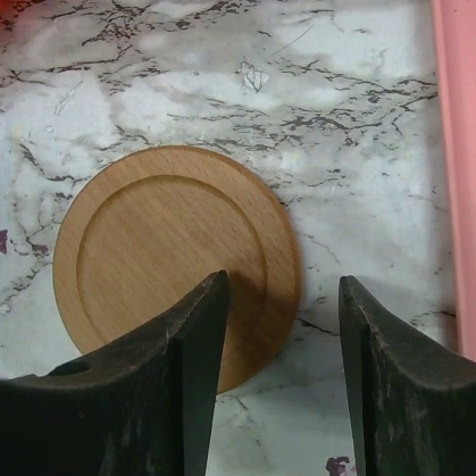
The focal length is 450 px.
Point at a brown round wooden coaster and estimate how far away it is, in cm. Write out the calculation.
Location: (170, 215)
Opposite edges: (61, 228), (299, 295)
Size in pixels = √((299 - 61)² + (295 - 228)²) = 247 px
True size ≈ 9.0 cm
Depth = focal length · true size / size in pixels = 450 · 9.0 / 247 = 16.4 cm
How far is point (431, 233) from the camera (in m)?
0.151
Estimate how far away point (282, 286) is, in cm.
15.4
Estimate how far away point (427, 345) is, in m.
0.091
